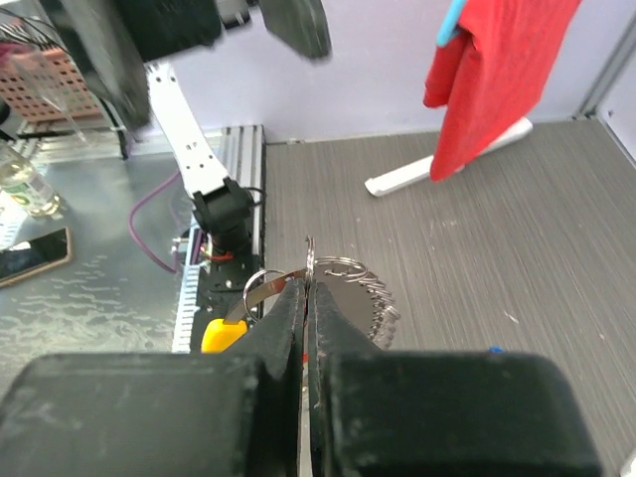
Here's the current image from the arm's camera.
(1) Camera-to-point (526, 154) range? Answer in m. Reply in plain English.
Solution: The camera sees point (526, 154) at a depth of 0.768 metres.
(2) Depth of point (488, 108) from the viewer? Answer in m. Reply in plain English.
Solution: Judging by eye, point (488, 108) is 0.501 metres from the camera.
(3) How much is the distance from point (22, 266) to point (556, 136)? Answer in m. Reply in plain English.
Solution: Point (22, 266) and point (556, 136) are 1.048 metres apart.
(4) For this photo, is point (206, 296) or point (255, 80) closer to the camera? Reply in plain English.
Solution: Measured from the camera, the closer of point (206, 296) and point (255, 80) is point (206, 296).
